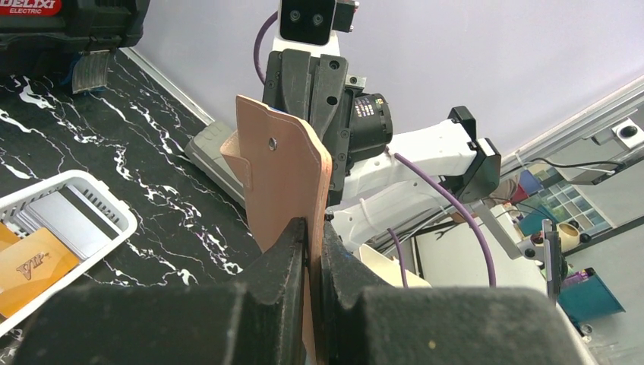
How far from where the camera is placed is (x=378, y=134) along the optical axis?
13.29 inches

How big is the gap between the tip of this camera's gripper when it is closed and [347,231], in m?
0.41

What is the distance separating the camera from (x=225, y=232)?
585mm

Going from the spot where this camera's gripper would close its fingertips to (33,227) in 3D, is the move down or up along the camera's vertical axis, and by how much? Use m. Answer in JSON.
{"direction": "down", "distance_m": 0.029}

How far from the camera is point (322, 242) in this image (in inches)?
4.32

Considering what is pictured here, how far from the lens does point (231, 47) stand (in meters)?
0.71

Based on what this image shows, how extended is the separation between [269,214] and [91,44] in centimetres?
46.4

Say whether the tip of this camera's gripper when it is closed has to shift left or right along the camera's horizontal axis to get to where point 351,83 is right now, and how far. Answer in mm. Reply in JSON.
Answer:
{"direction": "right", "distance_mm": 32}

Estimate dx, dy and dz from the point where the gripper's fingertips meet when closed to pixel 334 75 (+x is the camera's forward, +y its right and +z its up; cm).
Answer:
(9.1, 1.6, 9.8)

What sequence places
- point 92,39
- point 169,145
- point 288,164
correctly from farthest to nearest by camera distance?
point 169,145 → point 92,39 → point 288,164

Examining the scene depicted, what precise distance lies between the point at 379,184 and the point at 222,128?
390mm

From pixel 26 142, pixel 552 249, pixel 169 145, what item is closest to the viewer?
pixel 26 142

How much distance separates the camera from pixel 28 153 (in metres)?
0.41

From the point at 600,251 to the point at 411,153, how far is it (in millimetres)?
2828

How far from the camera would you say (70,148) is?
45.6 centimetres

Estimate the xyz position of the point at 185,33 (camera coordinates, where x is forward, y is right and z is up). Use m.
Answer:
(0.700, -0.280, 0.327)

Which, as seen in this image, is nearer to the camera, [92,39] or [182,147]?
[92,39]

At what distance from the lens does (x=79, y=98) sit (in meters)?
0.51

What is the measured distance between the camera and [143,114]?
59.6 centimetres

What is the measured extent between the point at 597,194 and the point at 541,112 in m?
2.69

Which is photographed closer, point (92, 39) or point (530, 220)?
point (92, 39)

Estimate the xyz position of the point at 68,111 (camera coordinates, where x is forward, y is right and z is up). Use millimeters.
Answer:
(485, -370, 111)

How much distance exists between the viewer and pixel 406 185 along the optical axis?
50.7 centimetres

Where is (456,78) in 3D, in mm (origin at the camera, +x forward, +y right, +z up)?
(694, 298, 227)

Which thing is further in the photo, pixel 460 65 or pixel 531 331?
pixel 460 65

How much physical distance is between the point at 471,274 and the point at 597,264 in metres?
0.83

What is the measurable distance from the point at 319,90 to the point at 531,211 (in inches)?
132.02
